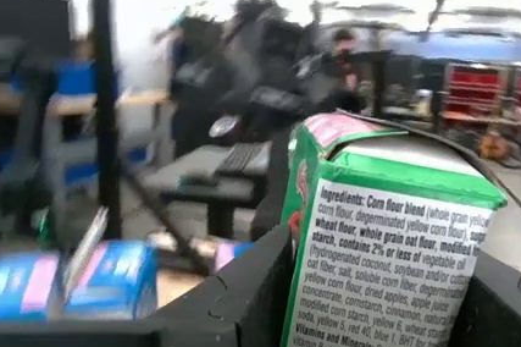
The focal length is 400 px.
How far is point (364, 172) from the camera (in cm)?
7.3
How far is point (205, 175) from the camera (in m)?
1.25
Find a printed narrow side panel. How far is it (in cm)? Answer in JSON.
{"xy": [380, 284], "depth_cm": 7.7}
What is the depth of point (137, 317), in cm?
23.9
